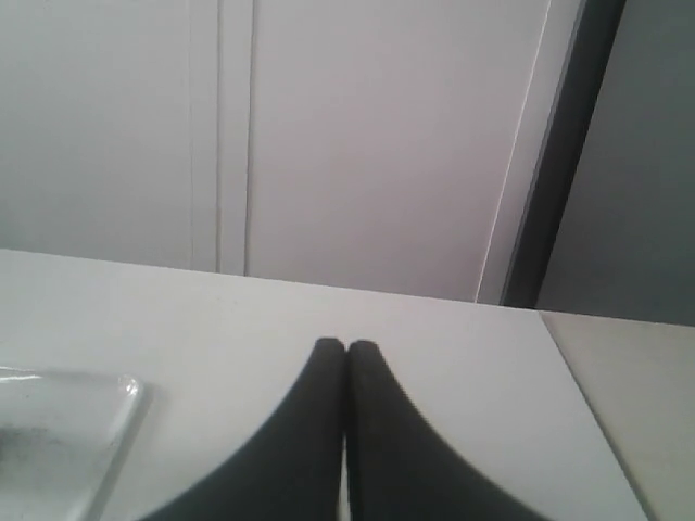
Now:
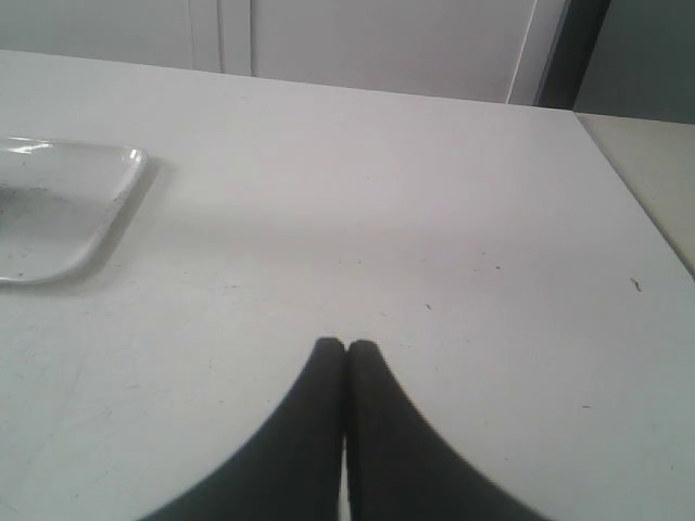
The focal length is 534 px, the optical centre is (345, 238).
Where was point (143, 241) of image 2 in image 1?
[133, 493]
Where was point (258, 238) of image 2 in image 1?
hidden
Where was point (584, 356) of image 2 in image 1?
out of view
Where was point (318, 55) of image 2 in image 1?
[306, 224]
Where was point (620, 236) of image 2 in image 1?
[579, 468]
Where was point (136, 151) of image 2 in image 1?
[133, 382]
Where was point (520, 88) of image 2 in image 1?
[491, 256]
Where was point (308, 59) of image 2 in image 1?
[297, 227]
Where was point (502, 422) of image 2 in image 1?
out of view
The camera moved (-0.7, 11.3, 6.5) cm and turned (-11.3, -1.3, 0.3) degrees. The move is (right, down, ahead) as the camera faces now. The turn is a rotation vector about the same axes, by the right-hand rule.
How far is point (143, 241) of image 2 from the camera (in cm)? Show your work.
Match in image 1: (133, 493)
Lens distortion: small
Without the rotation = (133, 493) rotated by (11.3, 1.3, -0.3) degrees = (162, 373)
Shift in y = 373 - 241 = 132 px
Pixels from centre = 373 - 238 = 135 px
Depth = (focal length * move down - pixels from centre * move ahead) / shift = (534 * 11.3 - 135 * 6.5) / 132 = (6034.2 - 877.5) / 132 = 5156.7 / 132 = 39.1 cm
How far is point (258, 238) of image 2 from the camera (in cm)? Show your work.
Match in image 1: hidden, so can't triangulate
Depth ≈ 41.6 cm
